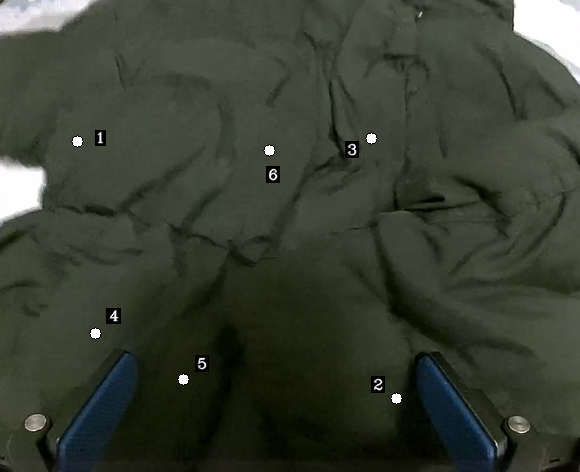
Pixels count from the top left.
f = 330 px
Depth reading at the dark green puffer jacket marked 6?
approx. 165 millimeters

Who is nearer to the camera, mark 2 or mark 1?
mark 2

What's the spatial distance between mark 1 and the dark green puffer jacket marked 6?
approx. 117 millimeters

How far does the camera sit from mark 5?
approx. 112 millimeters

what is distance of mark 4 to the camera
approx. 115 millimeters

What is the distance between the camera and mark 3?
approx. 180 millimeters

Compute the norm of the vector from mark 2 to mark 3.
approx. 138 millimeters

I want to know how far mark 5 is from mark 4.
approx. 44 millimeters

